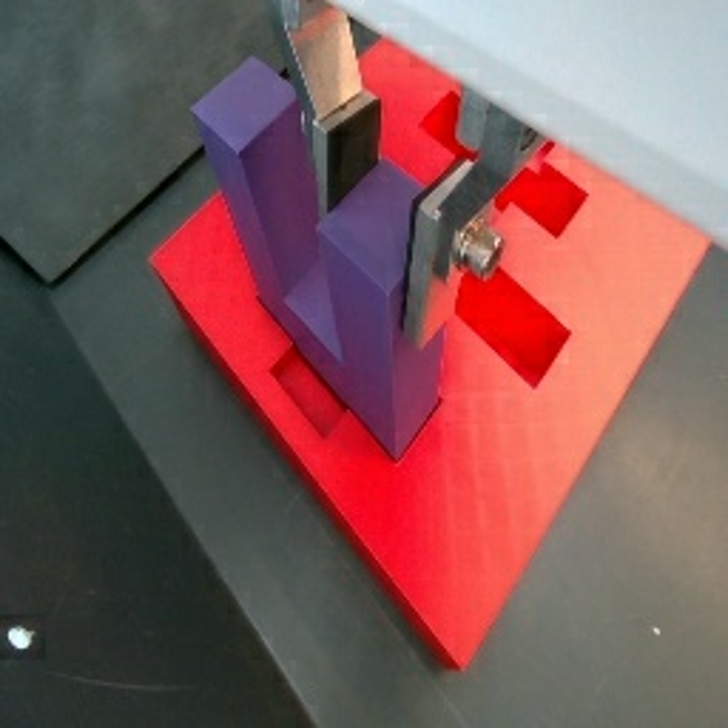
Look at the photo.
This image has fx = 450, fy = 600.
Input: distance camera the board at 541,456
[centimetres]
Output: That's 20.6 centimetres.
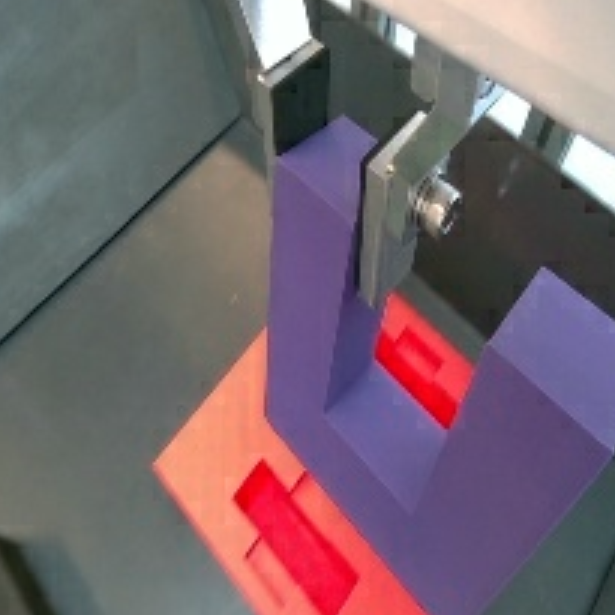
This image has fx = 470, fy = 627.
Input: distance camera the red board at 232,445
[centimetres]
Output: That's 38.3 centimetres.
